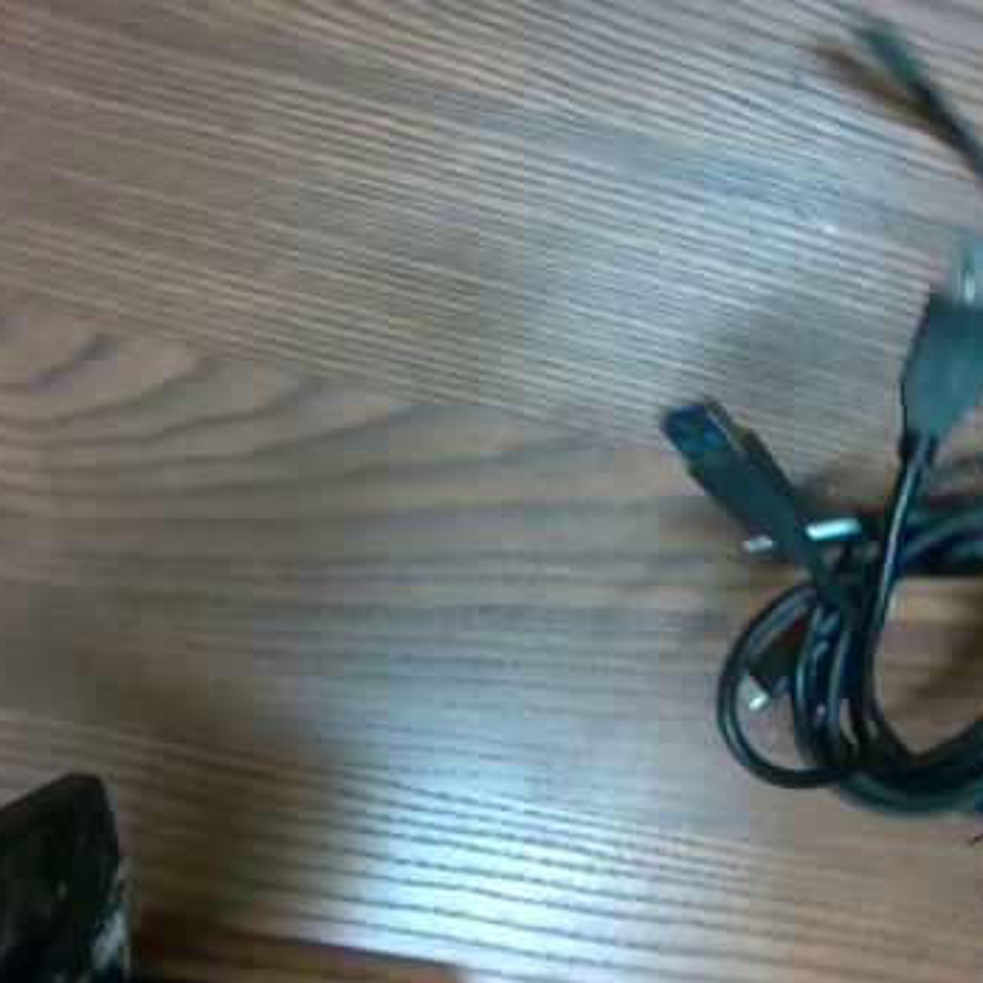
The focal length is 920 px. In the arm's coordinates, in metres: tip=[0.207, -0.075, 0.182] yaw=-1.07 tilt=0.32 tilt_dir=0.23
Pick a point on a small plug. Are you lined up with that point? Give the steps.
Small plug: at (883, 52)
Spot straight below the gripper: (513, 526)
Offset right in the picture ≈ 0.109 m
Offset up in the picture ≈ 0.143 m
Picture right, in the arm's axes = (cos(yaw), sin(yaw)) = (cos(-1.07), sin(-1.07)) = (0.480, -0.877)
Picture up, in the arm's axes = (-sin(yaw), cos(yaw)) = (0.877, 0.480)
Move = offset right × picture right + offset up × picture up = 0.109 × (0.480, -0.877) + 0.143 × (0.877, 0.480) = (0.178, -0.027) m
Target = tip + move = (0.207, -0.075) + (0.178, -0.027) = (0.385, -0.102) m
Length of the move = √(0.178² + (-0.027)²) = 0.180 m
Lined up (within 0.02 m)? 0.180 ≥ 0.02, so no
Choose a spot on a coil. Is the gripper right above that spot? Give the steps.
Coil: at (939, 649)
Spot straight below the gripper: (513, 526)
Offset right in the picture ≈ 0.141 m
Offset up in the picture ≈ -0.042 m
Picture right, in the arm's axes = (cos(yaw), sin(yaw)) = (cos(-1.07), sin(-1.07)) = (0.480, -0.877)
Picture up, in the arm's axes = (-sin(yaw), cos(yaw)) = (0.877, 0.480)
Move = offset right × picture right + offset up × picture up = 0.141 × (0.480, -0.877) + (-0.042) × (0.877, 0.480) = (0.031, -0.144) m
Target = tip + move = (0.207, -0.075) + (0.031, -0.144) = (0.238, -0.219) m
Length of the move = √(0.031² + (-0.144)²) = 0.147 m
Lined up (within 0.02 m)? 0.147 ≥ 0.02, so no
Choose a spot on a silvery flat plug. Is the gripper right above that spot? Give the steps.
Silvery flat plug: at (970, 297)
Spot straight below the gripper: (513, 526)
Offset right in the picture ≈ 0.141 m
Offset up in the picture ≈ 0.072 m
Picture right, in the arm's axes = (cos(yaw), sin(yaw)) = (cos(-1.07), sin(-1.07)) = (0.480, -0.877)
Picture up, in the arm's axes = (-sin(yaw), cos(yaw)) = (0.877, 0.480)
Move = offset right × picture right + offset up × picture up = 0.141 × (0.480, -0.877) + 0.072 × (0.877, 0.480) = (0.131, -0.089) m
Target = tip + move = (0.207, -0.075) + (0.131, -0.089) = (0.338, -0.164) m
Length of the move = √(0.131² + (-0.089)²) = 0.158 m
Lined up (within 0.02 m)? 0.158 ≥ 0.02, so no
